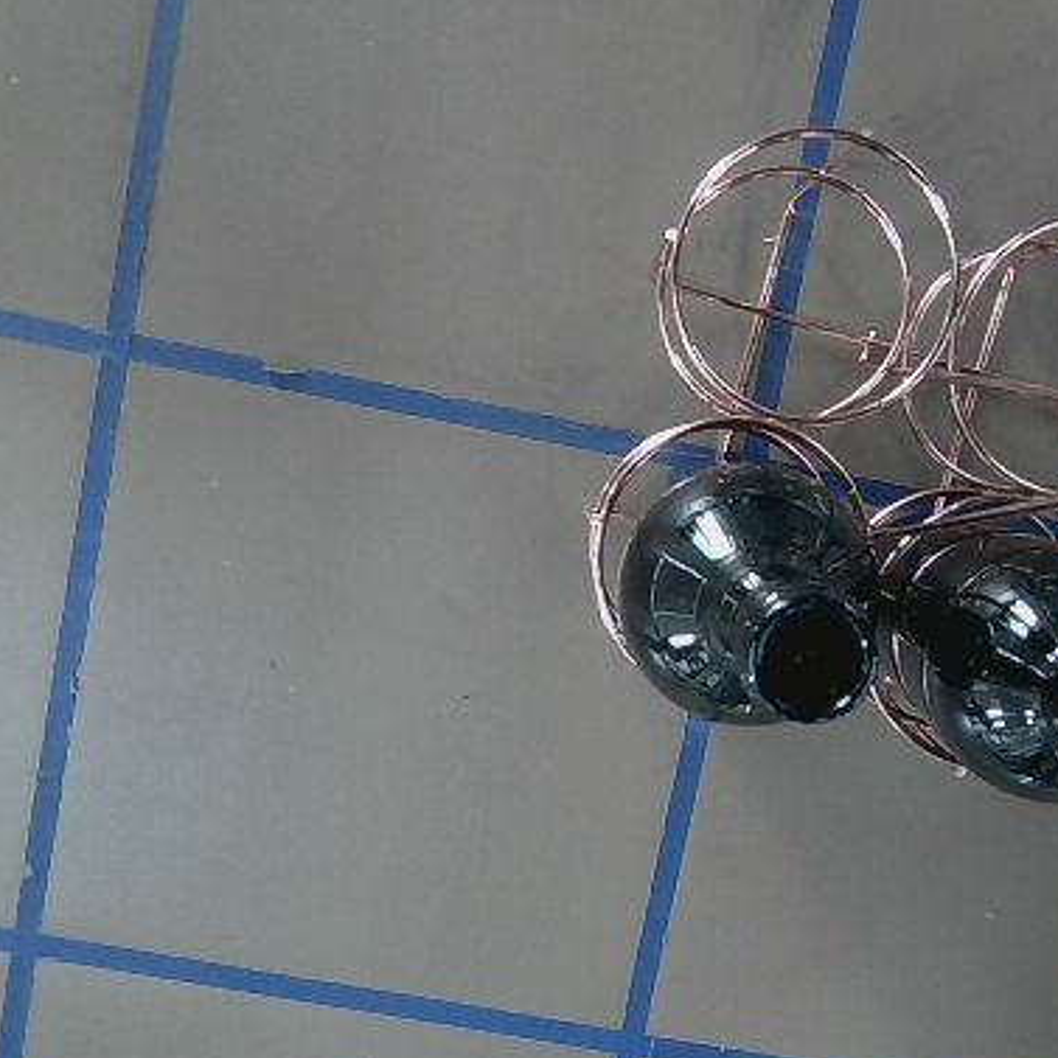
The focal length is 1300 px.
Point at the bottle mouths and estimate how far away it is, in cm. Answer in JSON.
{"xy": [815, 663], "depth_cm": 25.5}
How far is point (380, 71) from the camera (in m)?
0.476
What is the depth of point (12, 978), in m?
0.513
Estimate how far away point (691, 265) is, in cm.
48.9
